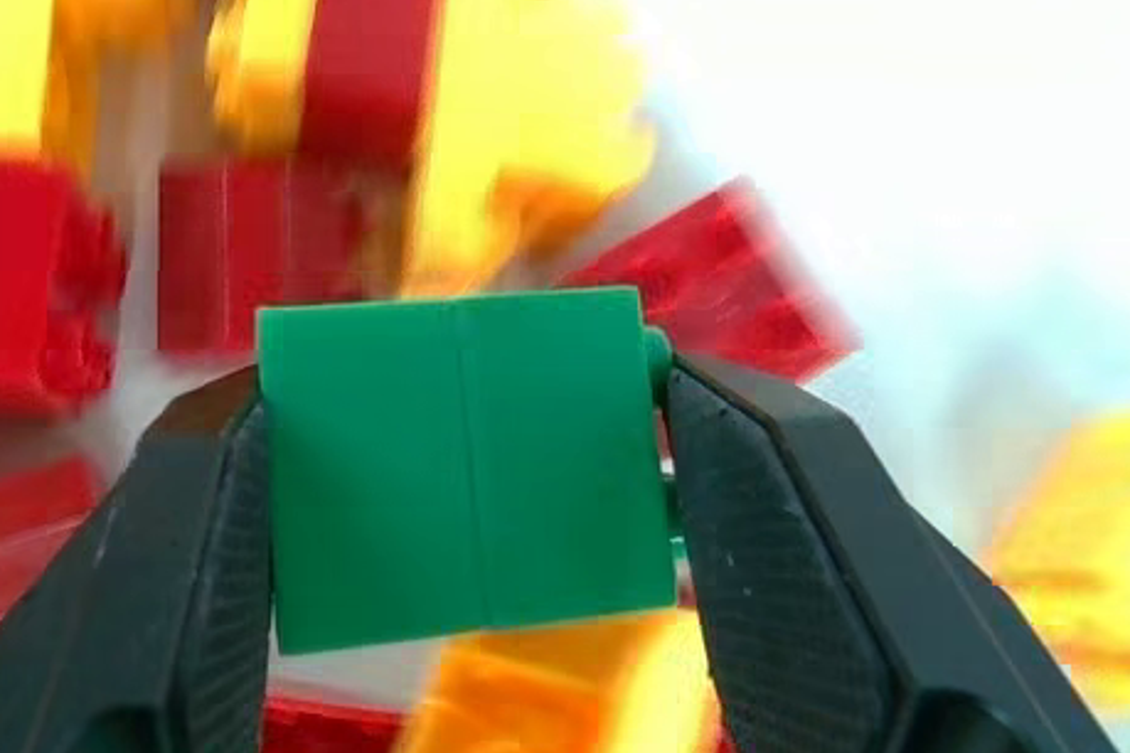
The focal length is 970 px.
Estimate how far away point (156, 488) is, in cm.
7.3
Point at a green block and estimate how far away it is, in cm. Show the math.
Position in the image: (468, 458)
Endpoints: (460, 299), (480, 631)
Apparent size = √((480 - 460)² + (631 - 299)²) = 333 px
True size ≈ 3.1 cm
Distance from the camera = focal length · true size / apparent size = 970 · 3.1 / 333 = 9.0 cm
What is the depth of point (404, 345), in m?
0.093
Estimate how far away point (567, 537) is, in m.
0.092
